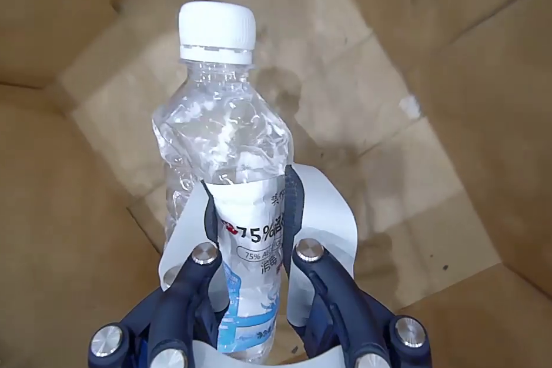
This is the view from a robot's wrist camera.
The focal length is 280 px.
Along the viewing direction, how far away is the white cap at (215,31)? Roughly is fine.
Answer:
10 cm
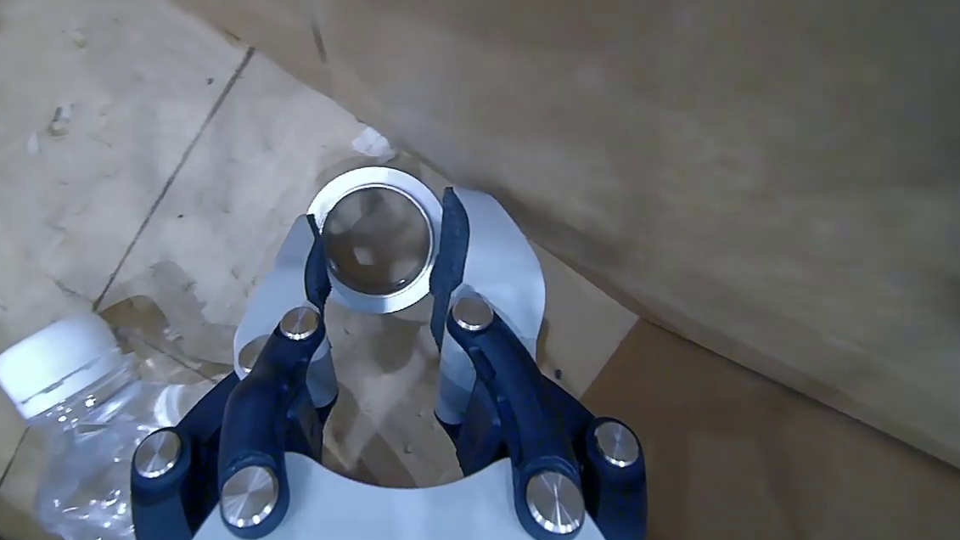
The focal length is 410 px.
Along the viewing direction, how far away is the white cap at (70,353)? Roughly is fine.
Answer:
12 cm
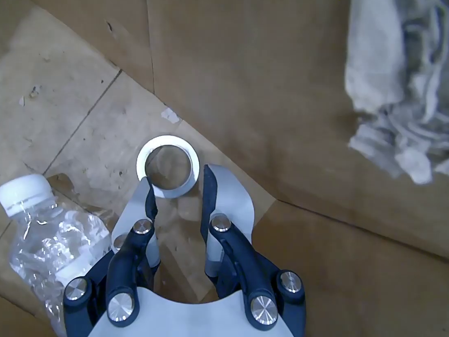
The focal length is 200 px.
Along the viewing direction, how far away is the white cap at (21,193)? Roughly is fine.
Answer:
12 cm
